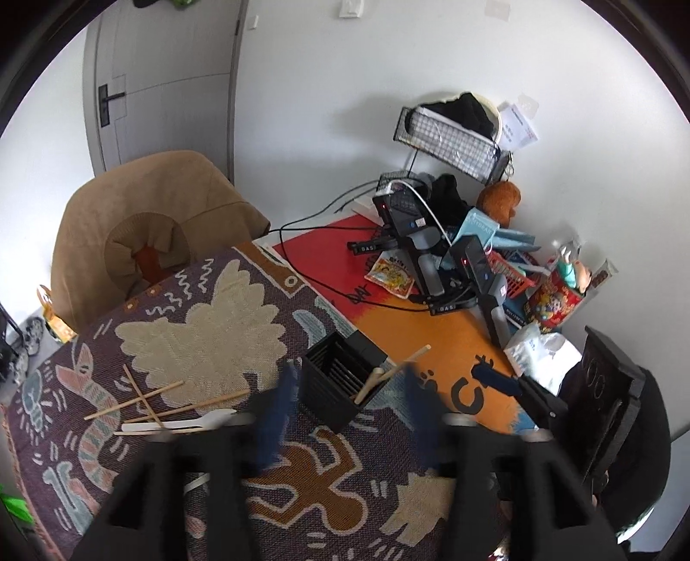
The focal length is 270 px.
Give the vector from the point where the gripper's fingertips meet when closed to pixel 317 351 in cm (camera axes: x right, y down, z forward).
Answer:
(-2.9, 1.5, 12.2)

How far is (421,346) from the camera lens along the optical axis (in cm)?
42.3

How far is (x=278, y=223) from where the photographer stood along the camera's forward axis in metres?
1.38

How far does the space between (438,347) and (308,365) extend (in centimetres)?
27.3

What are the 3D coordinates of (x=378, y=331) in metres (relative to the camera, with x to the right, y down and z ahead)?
(0.051, 0.050, 0.424)

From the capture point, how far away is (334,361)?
28.1cm

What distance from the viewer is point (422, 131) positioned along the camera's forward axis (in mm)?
486

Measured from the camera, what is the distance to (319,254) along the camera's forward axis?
51.5 centimetres

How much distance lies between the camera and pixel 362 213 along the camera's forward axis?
0.64m

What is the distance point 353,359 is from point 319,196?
0.94 m

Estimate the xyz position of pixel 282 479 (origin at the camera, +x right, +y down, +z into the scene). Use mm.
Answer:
(-75, 209, 254)

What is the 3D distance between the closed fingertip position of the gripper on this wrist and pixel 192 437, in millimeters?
81

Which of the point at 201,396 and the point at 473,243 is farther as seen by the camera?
the point at 473,243

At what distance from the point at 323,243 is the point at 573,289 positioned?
0.55 m

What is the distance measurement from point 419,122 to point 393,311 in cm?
42.3

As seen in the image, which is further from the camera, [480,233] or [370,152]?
[370,152]

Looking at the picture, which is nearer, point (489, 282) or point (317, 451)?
point (317, 451)

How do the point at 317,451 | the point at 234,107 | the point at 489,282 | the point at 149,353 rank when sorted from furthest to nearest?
the point at 234,107 > the point at 489,282 > the point at 149,353 > the point at 317,451

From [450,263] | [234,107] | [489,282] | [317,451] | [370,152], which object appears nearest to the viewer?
[317,451]

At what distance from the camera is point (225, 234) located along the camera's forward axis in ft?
1.65

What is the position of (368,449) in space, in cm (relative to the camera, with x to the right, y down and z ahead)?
(2.8, 18.8, 29.8)

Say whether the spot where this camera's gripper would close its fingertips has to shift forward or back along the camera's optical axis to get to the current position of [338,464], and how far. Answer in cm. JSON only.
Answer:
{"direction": "forward", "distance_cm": 14.9}

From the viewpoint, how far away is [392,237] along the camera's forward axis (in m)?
0.46

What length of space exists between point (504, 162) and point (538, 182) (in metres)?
0.10

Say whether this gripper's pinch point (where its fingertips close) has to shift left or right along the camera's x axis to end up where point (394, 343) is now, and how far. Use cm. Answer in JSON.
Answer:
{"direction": "right", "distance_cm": 7.6}

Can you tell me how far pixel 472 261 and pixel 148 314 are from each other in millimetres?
528

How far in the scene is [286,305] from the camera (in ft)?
1.36
